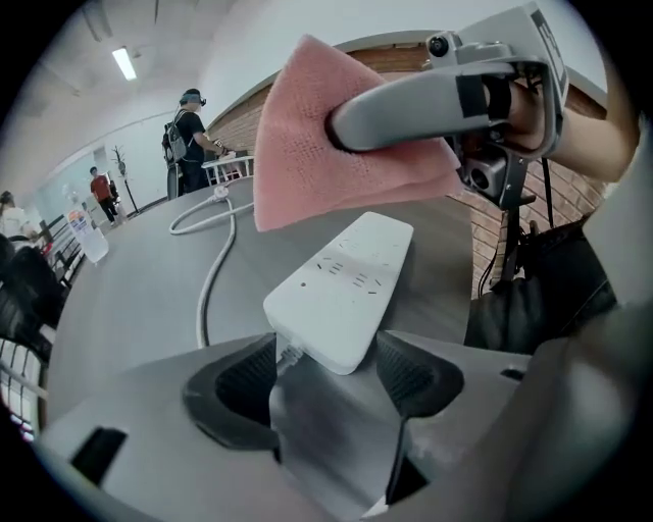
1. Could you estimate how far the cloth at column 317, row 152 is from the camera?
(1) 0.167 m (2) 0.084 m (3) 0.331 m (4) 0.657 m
2
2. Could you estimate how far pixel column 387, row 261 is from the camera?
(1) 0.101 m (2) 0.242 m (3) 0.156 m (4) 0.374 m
3
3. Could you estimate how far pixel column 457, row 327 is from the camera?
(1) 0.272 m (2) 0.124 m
2
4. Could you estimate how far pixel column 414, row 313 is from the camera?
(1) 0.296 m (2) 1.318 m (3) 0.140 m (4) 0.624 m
3
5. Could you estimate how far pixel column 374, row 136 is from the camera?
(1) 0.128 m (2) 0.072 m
2
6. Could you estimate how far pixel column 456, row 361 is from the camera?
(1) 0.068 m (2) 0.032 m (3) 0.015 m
2
